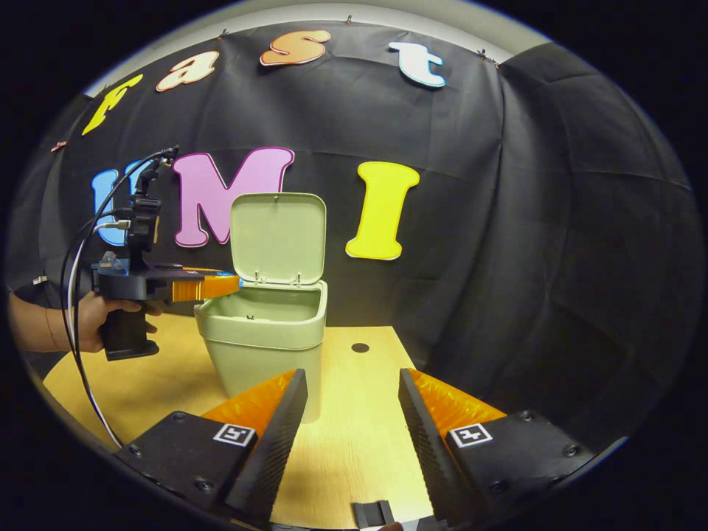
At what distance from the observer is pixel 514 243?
56.6 centimetres

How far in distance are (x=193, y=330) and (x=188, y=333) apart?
0.092 feet

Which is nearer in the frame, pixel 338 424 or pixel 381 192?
pixel 338 424

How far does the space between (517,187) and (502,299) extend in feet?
1.245

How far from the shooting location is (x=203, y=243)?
579 mm

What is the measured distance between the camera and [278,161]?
52.4 centimetres

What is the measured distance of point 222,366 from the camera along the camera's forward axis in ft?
0.997

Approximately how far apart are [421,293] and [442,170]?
439 millimetres

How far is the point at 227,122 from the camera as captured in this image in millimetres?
455

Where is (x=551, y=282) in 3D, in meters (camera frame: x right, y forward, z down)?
(0.542, 0.480, 0.048)

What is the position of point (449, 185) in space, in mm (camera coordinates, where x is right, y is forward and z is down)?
(268, 593, -257)

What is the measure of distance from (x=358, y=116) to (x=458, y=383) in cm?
103.4

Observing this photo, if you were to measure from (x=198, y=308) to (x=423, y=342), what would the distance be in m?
0.772

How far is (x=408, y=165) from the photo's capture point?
1.842ft

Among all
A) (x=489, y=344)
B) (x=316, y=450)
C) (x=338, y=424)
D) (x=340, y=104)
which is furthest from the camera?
(x=489, y=344)

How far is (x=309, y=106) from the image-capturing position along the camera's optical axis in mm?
472

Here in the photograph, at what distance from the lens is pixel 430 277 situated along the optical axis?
719mm

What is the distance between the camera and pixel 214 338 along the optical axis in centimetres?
28.6

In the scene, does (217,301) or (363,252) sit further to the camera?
(363,252)

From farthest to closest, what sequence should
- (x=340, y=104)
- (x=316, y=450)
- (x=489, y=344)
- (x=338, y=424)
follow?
(x=489, y=344) → (x=340, y=104) → (x=338, y=424) → (x=316, y=450)

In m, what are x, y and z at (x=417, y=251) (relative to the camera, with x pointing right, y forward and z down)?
(0.186, 0.672, -0.048)

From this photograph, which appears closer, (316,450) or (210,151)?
(316,450)

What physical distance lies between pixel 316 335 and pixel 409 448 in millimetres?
324
